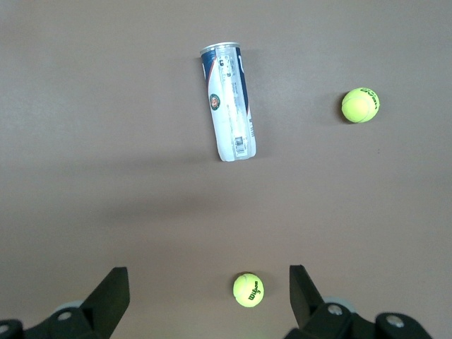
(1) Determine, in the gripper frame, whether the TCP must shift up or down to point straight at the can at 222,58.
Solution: up
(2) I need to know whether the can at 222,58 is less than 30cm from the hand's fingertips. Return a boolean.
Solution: false
